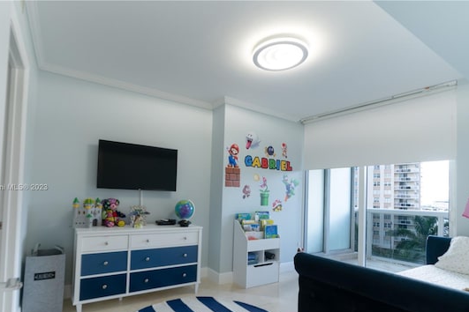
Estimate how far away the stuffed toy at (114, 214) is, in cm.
282.0
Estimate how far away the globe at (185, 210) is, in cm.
317.4
